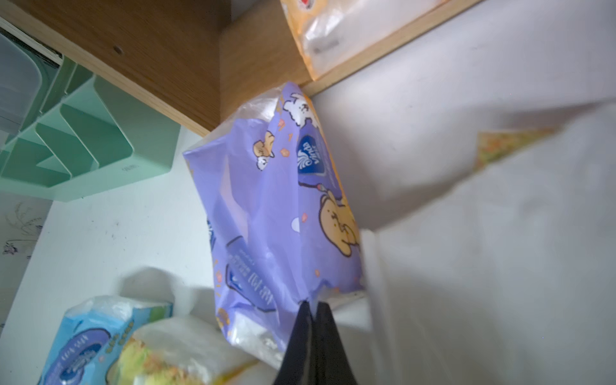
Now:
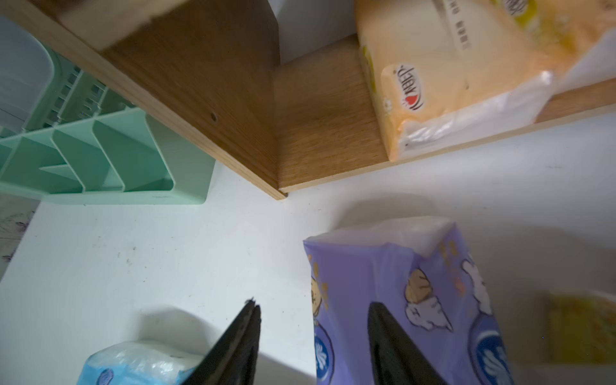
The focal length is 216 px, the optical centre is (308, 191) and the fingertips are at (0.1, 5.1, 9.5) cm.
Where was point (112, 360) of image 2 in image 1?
[82, 309]
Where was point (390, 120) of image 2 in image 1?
[290, 24]
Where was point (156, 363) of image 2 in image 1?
[116, 305]
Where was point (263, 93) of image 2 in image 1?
[201, 50]
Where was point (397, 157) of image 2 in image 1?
[316, 71]
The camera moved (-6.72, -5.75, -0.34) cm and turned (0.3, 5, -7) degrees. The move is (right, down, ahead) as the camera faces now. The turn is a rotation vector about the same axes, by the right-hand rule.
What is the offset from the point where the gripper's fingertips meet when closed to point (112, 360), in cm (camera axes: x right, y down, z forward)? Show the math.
Same point in image 1: (82, 309)
Lens distortion: small
With the camera's turn undone = (82, 309) rotated by (-0.3, -5, 7) degrees = (23, 291)
Shift in x = 23 - 112 = -89 px
Pixels from centre = 23 - 308 = -285 px
Depth = (focal length · move right - pixels from centre · move ahead) / shift = (216 · (-6.72) - (-285) · (-0.34)) / (-89) = (-1451.52 - 96.9) / (-89) = -1548.42 / (-89) = 17.4 cm
Right of the camera ≈ -15.9 cm
Down from the camera ≈ 12.7 cm
From the fingertips = (right, down, depth) - fingertips = (-15.9, 12.7, 17.4) - (0.1, 5.1, 9.5) = (-16.0, 7.6, 7.9) cm
If I closed now, would that point be between the fingertips? no
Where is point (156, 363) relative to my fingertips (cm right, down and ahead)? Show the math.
Same point in image 1: (116, 305)
Lens distortion: small
With the camera's turn undone = (116, 305) rotated by (-0.3, -5, 7) degrees = (64, 289)
Shift in x = 64 - 156 = -92 px
Pixels from centre = 64 - 308 = -244 px
Depth = (focal length · move right - pixels from centre · move ahead) / shift = (216 · (-6.72) - (-244) · (-0.34)) / (-92) = (-1451.52 - 82.96) / (-92) = -1534.48 / (-92) = 16.7 cm
Right of the camera ≈ -11.8 cm
Down from the camera ≈ 12.5 cm
From the fingertips = (right, down, depth) - fingertips = (-11.8, 12.5, 16.7) - (0.1, 5.1, 9.5) = (-11.9, 7.4, 7.2) cm
If I closed now, would that point be between the fingertips? no
